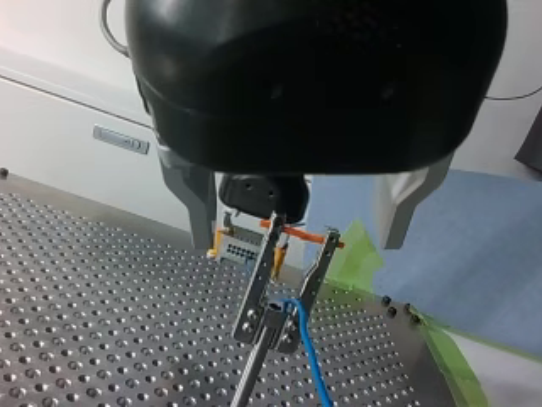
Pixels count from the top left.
Tell me how far it is between the spot at pixel <55, 306> and the spot at pixel <122, 301>. In centimeters, please. Return JSON.
=> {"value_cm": 5.9}
what is distance of the forked clip at <258, 282> to the camera
In centimeters, please. Return JSON.
=> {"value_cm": 23.1}
Distance, the forked clip at <258, 282> to the spot at pixel <419, 321>? In centimeters, please. Return JSON.
=> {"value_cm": 44.9}
